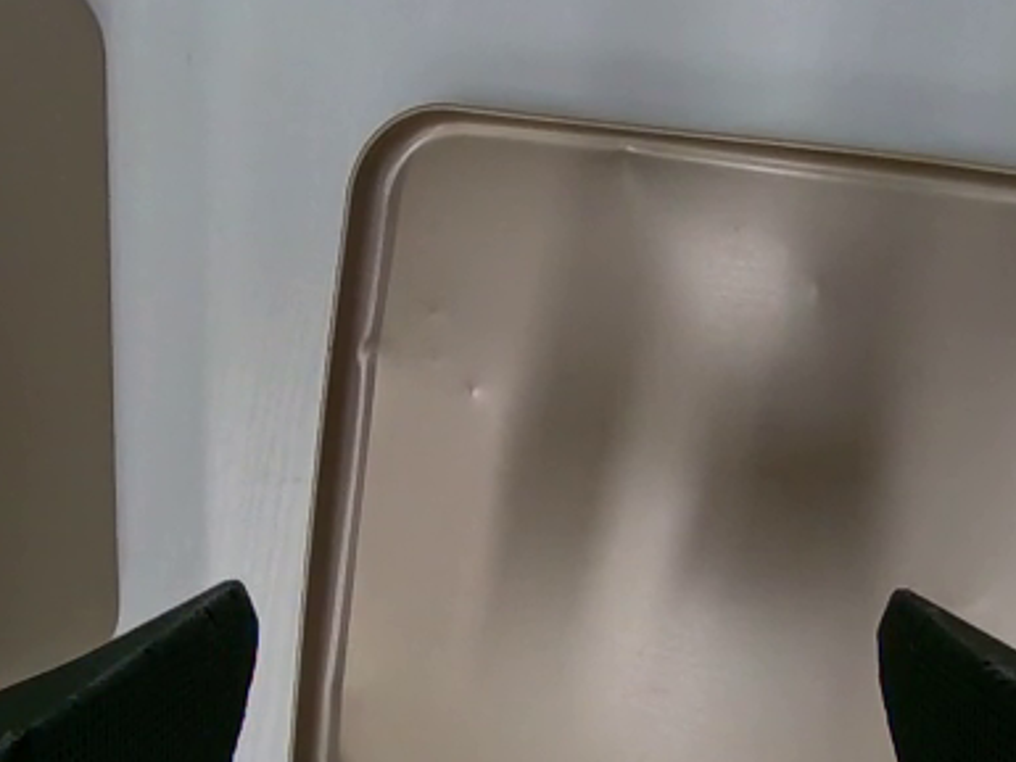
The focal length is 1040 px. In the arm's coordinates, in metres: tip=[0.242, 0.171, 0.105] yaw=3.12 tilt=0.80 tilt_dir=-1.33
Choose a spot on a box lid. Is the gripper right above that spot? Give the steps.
Box lid: pixel (763, 494)
Where the gripper would land: (671, 526)
Gap right in the image ≈ 0.021 m
Gap up in the image ≈ 0.007 m
Image right, in the arm's axes = (cos(yaw), sin(yaw)) = (cos(3.12), sin(3.12)) = (-1.000, 0.022)
Image up, in the arm's axes = (-sin(yaw), cos(yaw)) = (-0.022, -1.000)
Move = gap right × image right + gap up × image up = 0.021 × (-1.000, 0.022) + 0.007 × (-0.022, -1.000) = (-0.021, -0.007) m
Target = tip + move = (0.242, 0.171) + (-0.021, -0.007) = (0.221, 0.164) m
Distance to move = √((-0.021)² + (-0.007)²) = 0.022 m
Lined up (within 0.02 m)? 0.022 ≥ 0.02, so no
